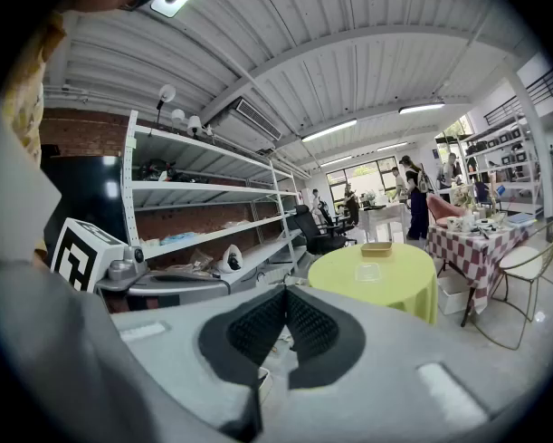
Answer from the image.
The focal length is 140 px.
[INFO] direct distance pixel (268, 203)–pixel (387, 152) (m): 5.69
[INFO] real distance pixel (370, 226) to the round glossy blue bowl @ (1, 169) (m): no round glossy blue bowl in view
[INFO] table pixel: (398, 289)
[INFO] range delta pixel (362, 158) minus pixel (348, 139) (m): 1.16
